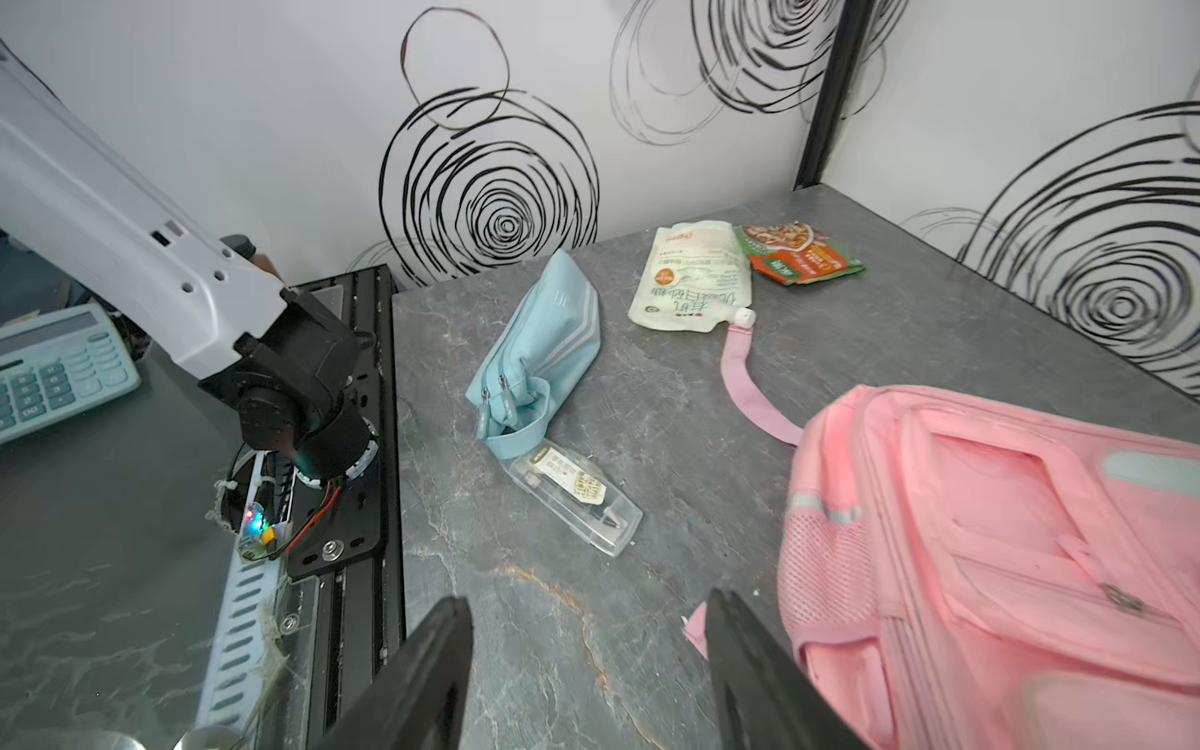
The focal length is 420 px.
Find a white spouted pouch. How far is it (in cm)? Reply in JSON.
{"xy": [694, 290], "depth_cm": 52.4}
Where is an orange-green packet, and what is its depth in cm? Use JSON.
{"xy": [789, 251], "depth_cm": 54.2}
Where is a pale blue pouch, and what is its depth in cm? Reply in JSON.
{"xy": [539, 357], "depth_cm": 37.5}
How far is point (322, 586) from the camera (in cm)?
31.8
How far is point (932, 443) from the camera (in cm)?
29.6
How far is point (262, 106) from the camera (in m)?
0.465
